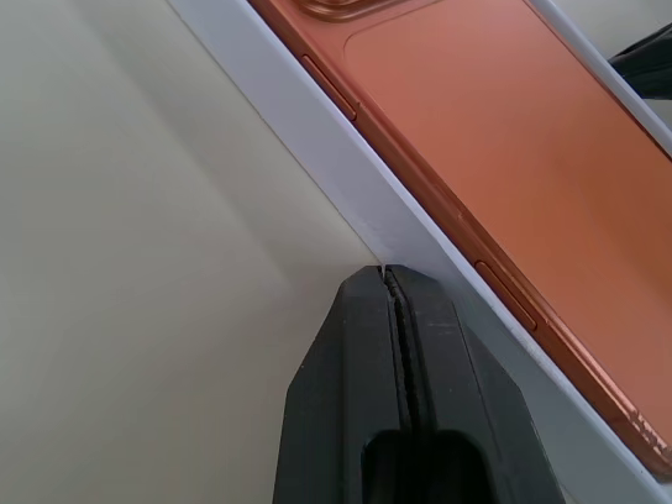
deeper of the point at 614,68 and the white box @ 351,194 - The point at 614,68.
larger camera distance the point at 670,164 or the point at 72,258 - The point at 670,164.
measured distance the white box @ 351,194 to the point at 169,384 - 0.05 m.
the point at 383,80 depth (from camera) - 0.10 m.
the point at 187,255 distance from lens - 0.09 m.
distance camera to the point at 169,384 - 0.08 m.
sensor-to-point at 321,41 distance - 0.10 m.
